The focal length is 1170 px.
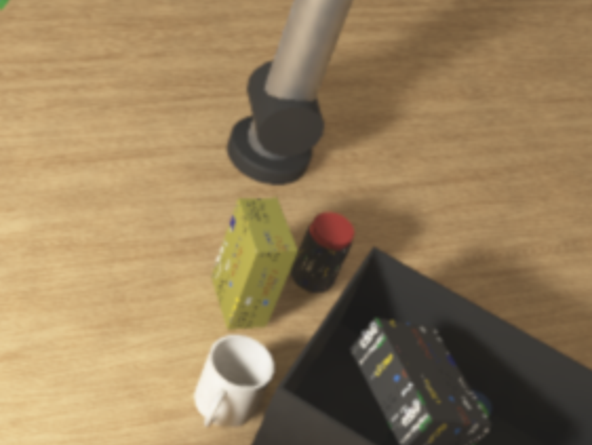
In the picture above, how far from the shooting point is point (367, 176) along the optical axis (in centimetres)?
200.0

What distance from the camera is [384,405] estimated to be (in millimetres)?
1480

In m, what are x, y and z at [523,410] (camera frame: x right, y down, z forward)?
(0.314, 0.260, 1.691)

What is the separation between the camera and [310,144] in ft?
6.159

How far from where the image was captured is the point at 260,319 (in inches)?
66.68

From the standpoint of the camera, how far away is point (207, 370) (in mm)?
1542

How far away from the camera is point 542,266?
6.447ft

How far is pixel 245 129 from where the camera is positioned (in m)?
1.943

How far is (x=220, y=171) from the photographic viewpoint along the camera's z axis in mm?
1909

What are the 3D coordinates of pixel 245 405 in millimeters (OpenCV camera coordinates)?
(-67, 240, 1549)

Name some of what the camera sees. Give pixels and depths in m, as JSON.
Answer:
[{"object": "box", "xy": [420, 389], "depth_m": 1.449}, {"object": "mug", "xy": [239, 370], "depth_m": 1.622}, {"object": "jar", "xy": [323, 252], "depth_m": 1.714}]
